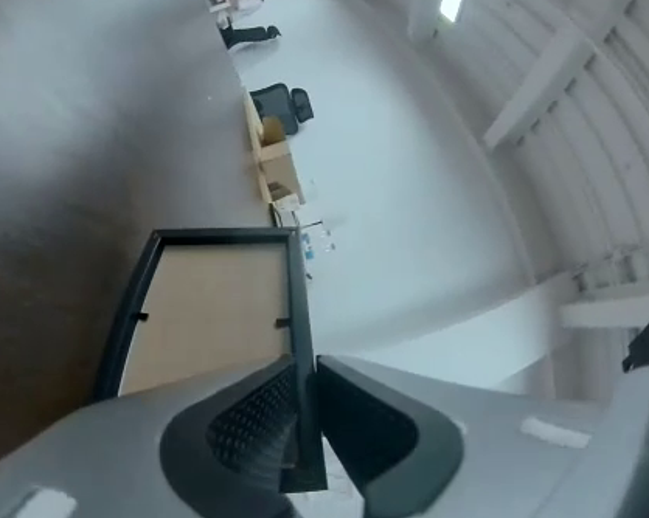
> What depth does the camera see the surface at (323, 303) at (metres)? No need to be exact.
It's about 1.56 metres away.
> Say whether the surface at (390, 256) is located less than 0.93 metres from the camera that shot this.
no
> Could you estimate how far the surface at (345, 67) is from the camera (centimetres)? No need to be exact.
Around 198 centimetres.
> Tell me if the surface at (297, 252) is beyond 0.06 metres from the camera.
yes
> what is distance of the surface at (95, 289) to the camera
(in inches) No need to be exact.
Approximately 4 inches.
